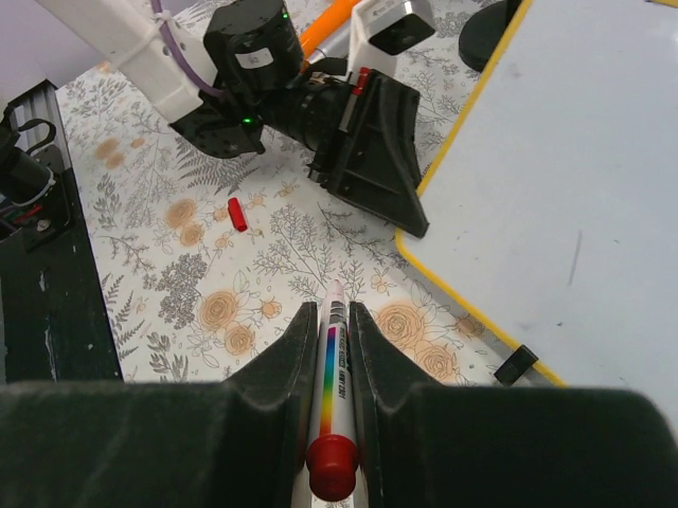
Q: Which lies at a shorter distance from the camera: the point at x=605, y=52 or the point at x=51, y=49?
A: the point at x=605, y=52
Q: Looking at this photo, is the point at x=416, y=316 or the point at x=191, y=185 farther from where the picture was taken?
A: the point at x=191, y=185
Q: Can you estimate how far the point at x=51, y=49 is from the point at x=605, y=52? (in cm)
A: 85.2 cm
